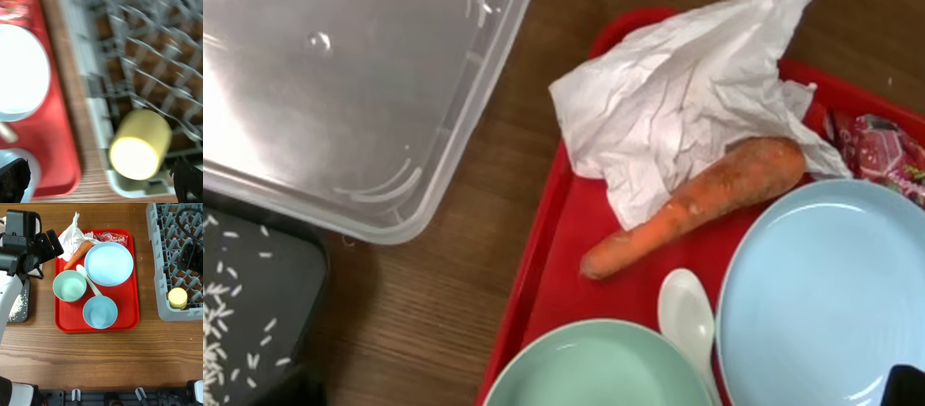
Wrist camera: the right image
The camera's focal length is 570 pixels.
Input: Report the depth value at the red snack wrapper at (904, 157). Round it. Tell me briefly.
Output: Roughly 37cm from the viewpoint.
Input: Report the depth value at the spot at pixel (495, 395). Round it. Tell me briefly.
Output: Roughly 29cm from the viewpoint.
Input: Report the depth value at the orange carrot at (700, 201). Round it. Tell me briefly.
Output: Roughly 31cm from the viewpoint.
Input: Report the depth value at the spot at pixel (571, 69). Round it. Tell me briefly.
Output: Roughly 34cm from the viewpoint.
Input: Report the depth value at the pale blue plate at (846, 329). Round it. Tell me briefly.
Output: Roughly 35cm from the viewpoint.
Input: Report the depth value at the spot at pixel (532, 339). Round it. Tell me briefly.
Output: Roughly 32cm from the viewpoint.
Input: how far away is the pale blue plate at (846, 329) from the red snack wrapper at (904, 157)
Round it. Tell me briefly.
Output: It's about 12cm.
